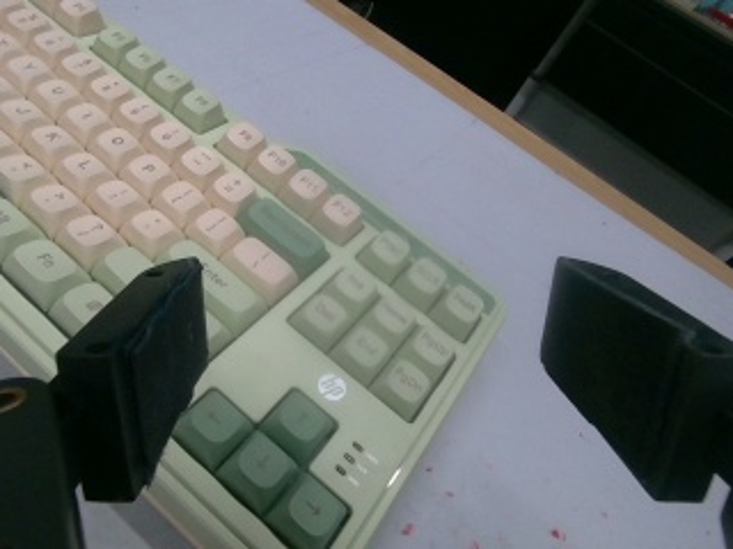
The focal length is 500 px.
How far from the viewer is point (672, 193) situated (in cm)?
151.2

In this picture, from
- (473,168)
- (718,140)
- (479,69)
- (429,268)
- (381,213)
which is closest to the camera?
(429,268)

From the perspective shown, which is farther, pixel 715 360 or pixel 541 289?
pixel 541 289

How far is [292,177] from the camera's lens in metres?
0.217

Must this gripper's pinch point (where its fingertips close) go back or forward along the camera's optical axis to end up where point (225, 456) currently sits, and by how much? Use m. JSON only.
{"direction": "forward", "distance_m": 0.029}

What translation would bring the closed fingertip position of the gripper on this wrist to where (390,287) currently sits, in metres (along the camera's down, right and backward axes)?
(-0.001, 0.008, -0.098)

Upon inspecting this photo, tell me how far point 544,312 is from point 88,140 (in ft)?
0.810

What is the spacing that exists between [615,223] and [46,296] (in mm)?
388

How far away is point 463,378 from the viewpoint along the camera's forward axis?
0.644 feet

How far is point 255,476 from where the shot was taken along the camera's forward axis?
0.138 m

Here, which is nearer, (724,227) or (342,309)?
(342,309)

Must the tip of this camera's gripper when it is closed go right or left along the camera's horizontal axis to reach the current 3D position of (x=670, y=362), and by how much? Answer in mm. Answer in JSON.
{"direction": "right", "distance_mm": 42}

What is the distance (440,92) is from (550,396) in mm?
311

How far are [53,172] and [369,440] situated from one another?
154 mm

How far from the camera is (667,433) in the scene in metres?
0.074

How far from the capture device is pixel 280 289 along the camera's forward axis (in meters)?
0.185

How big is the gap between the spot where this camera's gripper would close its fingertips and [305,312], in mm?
73

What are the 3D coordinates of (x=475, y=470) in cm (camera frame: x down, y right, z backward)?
(7.9, 4.4, -20.4)

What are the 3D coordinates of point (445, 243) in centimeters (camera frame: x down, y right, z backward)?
(-1.8, 4.6, -29.6)

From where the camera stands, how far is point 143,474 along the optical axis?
2.73 inches

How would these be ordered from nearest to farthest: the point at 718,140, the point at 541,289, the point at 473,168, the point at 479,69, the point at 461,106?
1. the point at 541,289
2. the point at 473,168
3. the point at 461,106
4. the point at 718,140
5. the point at 479,69

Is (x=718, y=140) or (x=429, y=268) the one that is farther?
(x=718, y=140)

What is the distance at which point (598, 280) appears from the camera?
0.090 m

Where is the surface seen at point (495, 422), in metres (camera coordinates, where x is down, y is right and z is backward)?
(0.065, 0.057, -0.224)

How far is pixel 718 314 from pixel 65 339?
1.347ft

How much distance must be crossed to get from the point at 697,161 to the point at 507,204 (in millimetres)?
1385

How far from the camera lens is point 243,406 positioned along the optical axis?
157 mm
